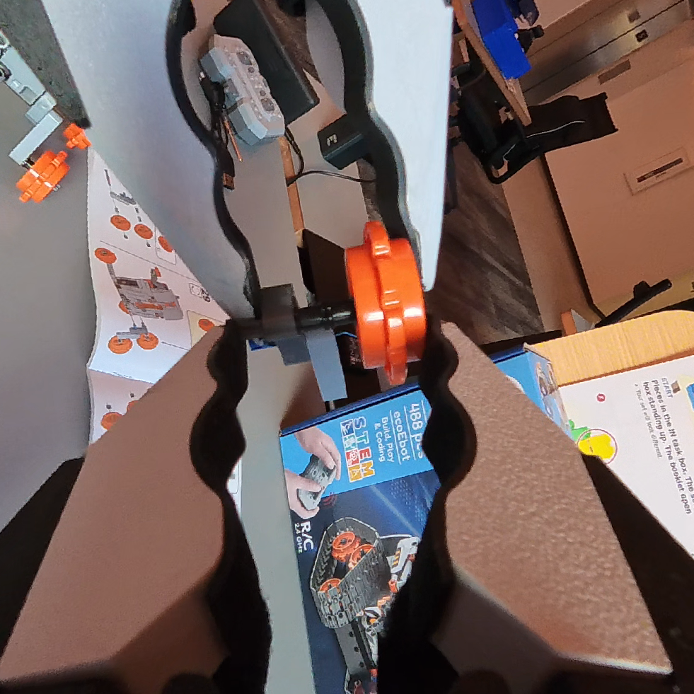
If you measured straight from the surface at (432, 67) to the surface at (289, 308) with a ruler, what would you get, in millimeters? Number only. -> 62
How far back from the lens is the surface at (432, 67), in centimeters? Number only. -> 12.7
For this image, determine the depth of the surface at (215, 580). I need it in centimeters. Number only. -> 7.0
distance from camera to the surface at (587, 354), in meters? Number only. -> 0.476
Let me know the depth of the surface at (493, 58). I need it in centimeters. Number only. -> 224.9
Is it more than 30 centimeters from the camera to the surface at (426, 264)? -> No.
